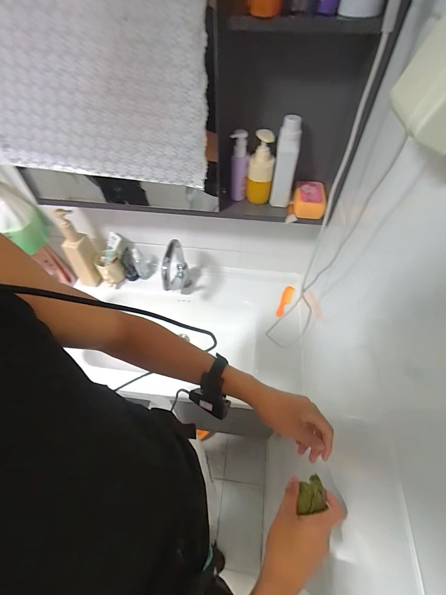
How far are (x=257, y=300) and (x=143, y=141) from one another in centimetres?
61.3

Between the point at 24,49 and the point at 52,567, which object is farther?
the point at 24,49

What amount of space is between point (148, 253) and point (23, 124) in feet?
1.650

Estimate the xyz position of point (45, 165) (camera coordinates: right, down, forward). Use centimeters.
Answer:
(-39.1, -29.1, 60.7)

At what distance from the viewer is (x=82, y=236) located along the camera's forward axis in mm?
854

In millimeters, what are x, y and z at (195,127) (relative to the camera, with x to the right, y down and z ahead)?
(-51, -319, 518)

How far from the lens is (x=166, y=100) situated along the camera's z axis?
19.17 inches

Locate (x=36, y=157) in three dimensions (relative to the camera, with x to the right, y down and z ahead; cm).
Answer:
(-40.2, -30.1, 59.4)

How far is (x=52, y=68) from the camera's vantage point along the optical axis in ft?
1.481

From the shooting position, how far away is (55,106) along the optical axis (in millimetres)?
502

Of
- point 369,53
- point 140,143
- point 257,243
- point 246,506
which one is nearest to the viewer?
point 369,53

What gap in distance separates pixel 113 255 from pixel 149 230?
15.9 centimetres

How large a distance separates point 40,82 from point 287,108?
0.467m

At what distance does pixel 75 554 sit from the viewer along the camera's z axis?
0.319 meters

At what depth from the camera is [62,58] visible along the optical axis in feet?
1.436

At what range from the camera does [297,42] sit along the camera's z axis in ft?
1.300

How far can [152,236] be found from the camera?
91.2 centimetres

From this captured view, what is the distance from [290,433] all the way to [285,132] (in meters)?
0.578

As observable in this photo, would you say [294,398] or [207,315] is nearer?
[294,398]

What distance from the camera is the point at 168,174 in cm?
60.9

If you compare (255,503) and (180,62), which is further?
(255,503)

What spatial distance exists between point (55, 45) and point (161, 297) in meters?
0.691

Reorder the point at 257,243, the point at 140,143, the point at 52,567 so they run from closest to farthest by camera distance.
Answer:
the point at 52,567 → the point at 140,143 → the point at 257,243
